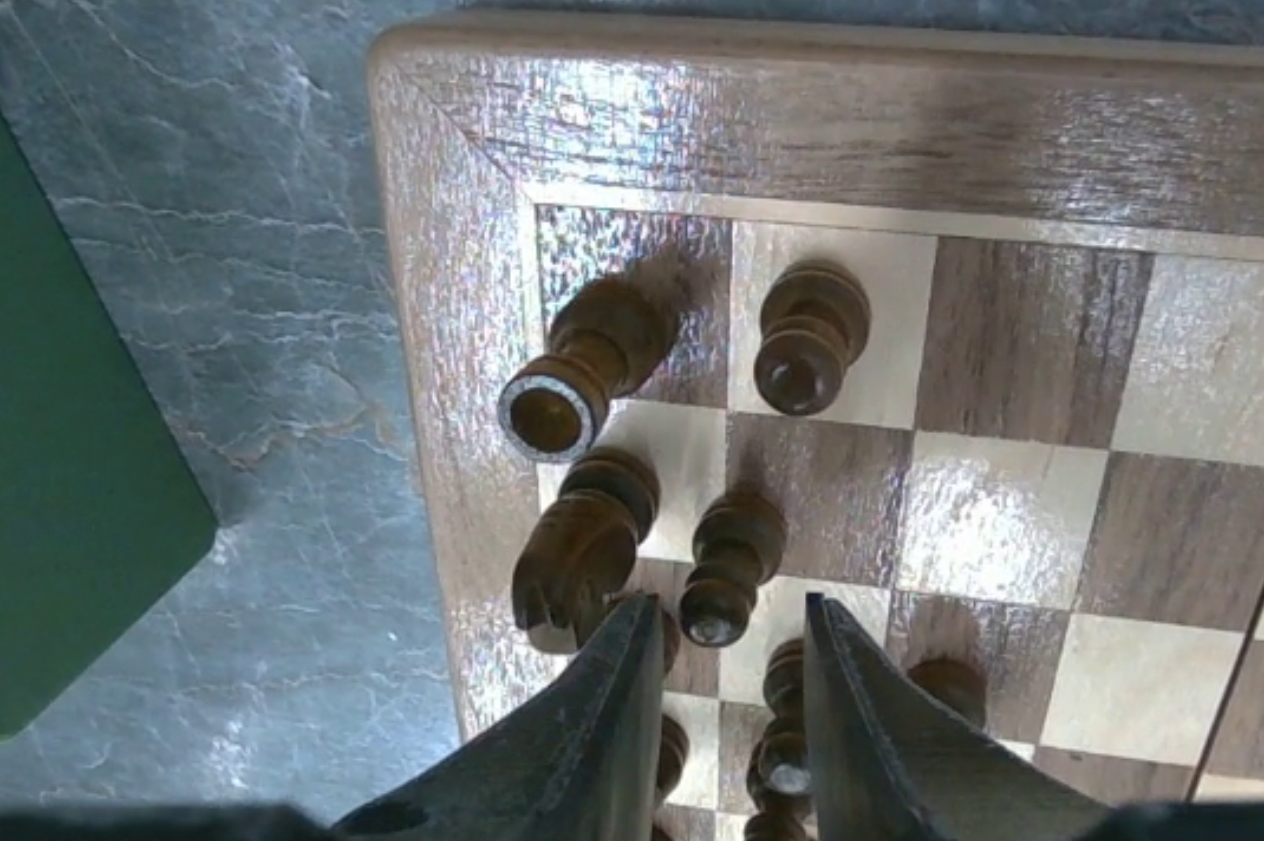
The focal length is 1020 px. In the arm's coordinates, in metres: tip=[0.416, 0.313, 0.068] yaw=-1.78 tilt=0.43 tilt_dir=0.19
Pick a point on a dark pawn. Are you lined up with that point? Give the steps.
Dark pawn: pixel (813, 305)
Where the gripper would land: (734, 606)
Offset right in the picture ~ 0.010 m
Offset up in the picture ~ 0.043 m
Picture right, in the arm's axes = (cos(yaw), sin(yaw)) = (cos(-1.78), sin(-1.78)) = (-0.208, -0.978)
Picture up, in the arm's axes = (-sin(yaw), cos(yaw)) = (0.978, -0.208)
Move = offset right * picture right + offset up * picture up = 0.010 * (-0.208, -0.978) + 0.043 * (0.978, -0.208) = (0.040, -0.019) m
Target = tip + move = (0.416, 0.313) + (0.040, -0.019) = (0.456, 0.294) m
Length of the move = sqrt(0.040**2 + (-0.019)**2) = 0.044 m
Lined up (within 0.02 m)? 0.044 >= 0.02, so no
